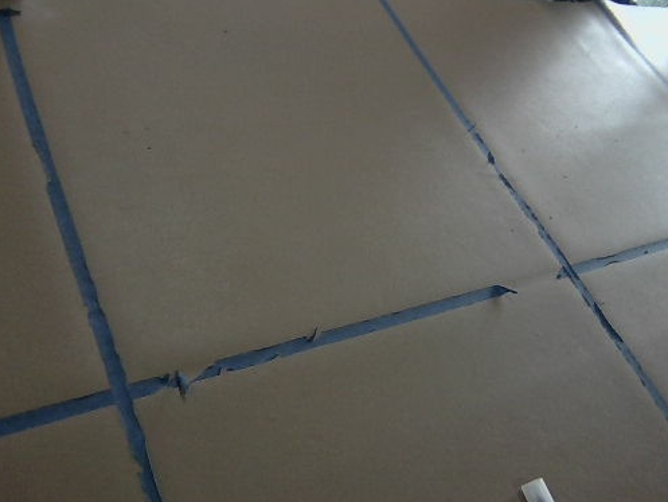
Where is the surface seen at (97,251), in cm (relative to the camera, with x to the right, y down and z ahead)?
(-15.5, 0.0, 41.1)

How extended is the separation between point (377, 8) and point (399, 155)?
22.9 cm

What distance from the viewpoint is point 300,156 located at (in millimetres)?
528

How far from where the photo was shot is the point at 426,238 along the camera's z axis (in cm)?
52.3

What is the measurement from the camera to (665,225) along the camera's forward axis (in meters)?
0.656

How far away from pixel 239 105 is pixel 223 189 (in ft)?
0.321

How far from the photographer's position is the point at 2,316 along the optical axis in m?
0.364

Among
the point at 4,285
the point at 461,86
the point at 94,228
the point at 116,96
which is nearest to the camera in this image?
the point at 4,285

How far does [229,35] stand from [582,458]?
1.534ft

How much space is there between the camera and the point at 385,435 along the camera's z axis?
40.5cm

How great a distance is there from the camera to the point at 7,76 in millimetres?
468

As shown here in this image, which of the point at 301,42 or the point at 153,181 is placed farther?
the point at 301,42

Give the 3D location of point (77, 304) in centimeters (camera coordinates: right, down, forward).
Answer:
(-15.8, 3.3, 38.4)

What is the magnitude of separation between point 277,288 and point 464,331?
0.487ft

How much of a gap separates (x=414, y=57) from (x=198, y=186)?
32.1cm

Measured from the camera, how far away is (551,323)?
516 millimetres

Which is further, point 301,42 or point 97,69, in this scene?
point 301,42

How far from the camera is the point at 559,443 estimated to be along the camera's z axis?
44.8cm

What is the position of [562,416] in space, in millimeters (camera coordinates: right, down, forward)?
(170, 123, 463)

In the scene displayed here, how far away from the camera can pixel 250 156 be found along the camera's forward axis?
20.00 inches

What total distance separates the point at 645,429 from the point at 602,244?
0.616ft

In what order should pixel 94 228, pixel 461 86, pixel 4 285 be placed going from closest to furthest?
1. pixel 4 285
2. pixel 94 228
3. pixel 461 86

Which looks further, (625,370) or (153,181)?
(625,370)
